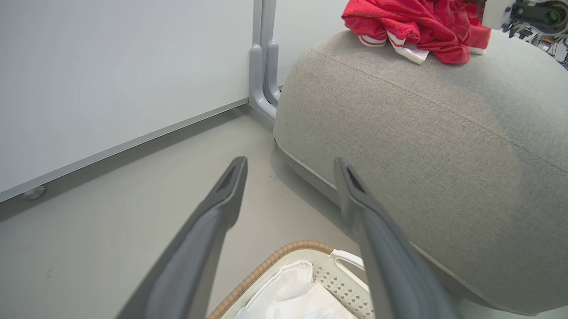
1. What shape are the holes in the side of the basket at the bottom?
Small and roundish
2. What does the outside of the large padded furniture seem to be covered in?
Woven fabric
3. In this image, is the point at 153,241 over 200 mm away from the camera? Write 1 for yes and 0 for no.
1
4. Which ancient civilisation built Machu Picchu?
The Inca
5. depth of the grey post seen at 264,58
664 mm from the camera.
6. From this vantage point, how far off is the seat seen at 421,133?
291 mm.
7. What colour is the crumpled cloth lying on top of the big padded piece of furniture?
The crumpled cloth is red with some white parts.
